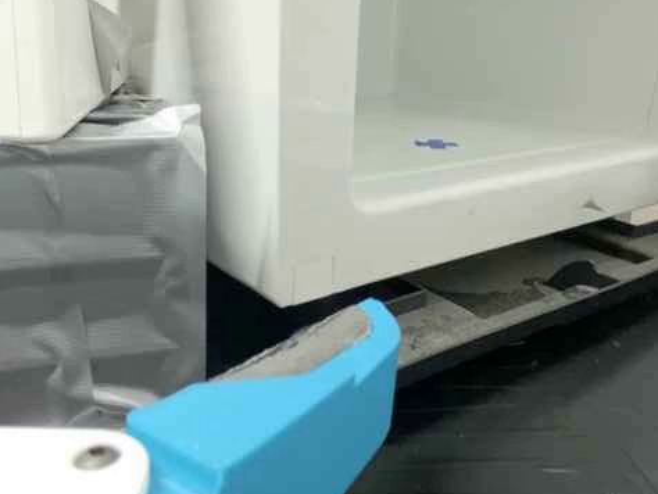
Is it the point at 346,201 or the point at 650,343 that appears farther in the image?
the point at 650,343

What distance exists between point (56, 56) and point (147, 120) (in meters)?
0.033

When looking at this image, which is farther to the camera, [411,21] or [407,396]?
[411,21]

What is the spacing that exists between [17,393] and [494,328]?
205mm

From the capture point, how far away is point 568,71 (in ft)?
1.344

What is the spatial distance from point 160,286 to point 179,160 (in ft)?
0.155

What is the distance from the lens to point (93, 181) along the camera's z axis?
194mm

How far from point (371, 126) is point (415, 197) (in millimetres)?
145

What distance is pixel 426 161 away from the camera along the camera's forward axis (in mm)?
313

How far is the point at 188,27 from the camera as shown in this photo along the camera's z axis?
0.775 feet

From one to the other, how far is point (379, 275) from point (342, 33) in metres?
0.103

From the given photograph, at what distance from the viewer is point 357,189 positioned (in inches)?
10.15

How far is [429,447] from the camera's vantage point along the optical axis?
0.246 meters

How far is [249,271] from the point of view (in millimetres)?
246

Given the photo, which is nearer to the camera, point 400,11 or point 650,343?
point 650,343

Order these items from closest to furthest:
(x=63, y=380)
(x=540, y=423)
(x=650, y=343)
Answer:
(x=63, y=380)
(x=540, y=423)
(x=650, y=343)

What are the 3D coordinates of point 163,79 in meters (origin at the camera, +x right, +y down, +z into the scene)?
(-0.074, -0.075, 0.264)

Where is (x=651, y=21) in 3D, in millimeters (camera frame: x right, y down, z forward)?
(188, -133, 368)

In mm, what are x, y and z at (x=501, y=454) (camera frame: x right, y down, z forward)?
(67, 81, 244)

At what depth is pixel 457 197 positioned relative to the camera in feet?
0.906

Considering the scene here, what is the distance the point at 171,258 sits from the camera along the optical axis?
21.2 cm

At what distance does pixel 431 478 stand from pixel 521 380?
80 mm

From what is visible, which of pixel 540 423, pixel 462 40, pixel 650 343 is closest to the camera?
pixel 540 423
